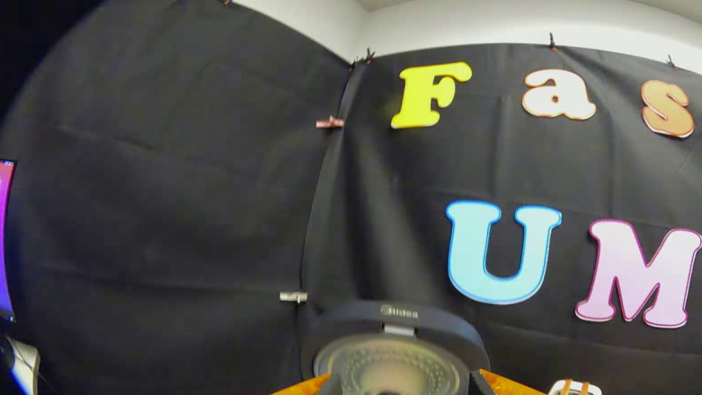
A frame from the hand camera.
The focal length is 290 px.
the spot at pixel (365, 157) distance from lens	104.5 centimetres
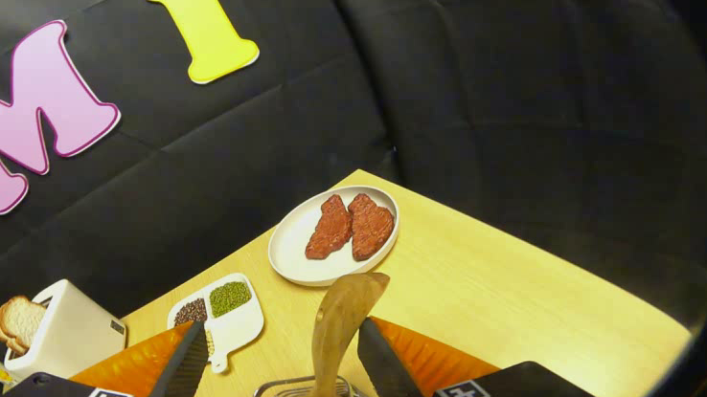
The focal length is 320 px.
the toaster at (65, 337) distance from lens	23.7 centimetres
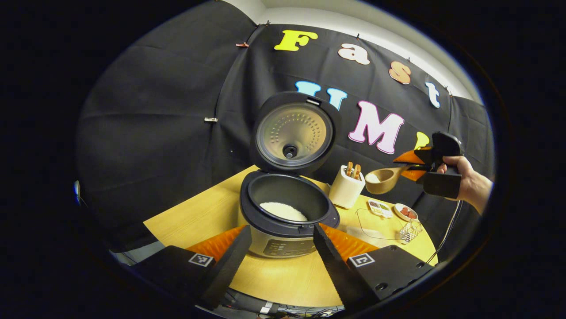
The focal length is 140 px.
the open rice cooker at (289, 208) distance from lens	42.9 centimetres
